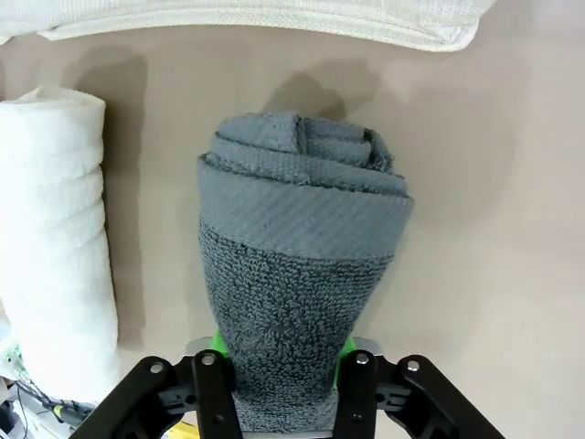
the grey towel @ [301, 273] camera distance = 9.5 cm
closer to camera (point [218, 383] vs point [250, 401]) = point [218, 383]
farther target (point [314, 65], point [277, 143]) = point [314, 65]
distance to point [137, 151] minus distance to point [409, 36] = 5.3 cm
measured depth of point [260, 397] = 11.4 cm
